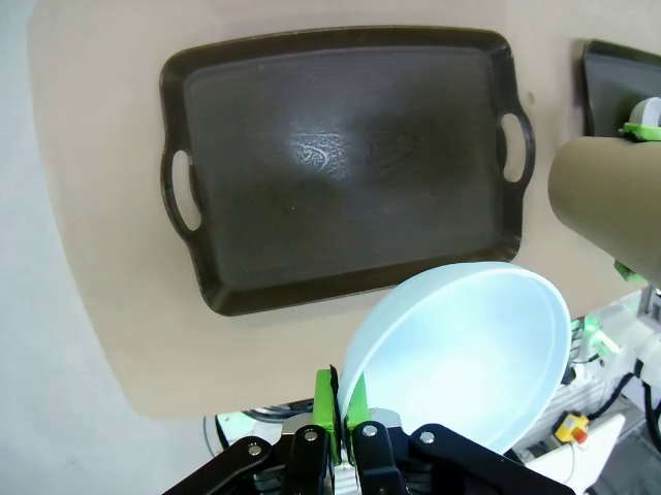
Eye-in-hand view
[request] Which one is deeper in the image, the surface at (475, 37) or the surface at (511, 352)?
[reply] surface at (475, 37)
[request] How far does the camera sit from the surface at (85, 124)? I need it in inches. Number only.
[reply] 13.2
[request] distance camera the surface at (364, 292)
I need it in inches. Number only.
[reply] 16.7
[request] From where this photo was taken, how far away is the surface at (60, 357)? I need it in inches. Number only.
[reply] 49.1
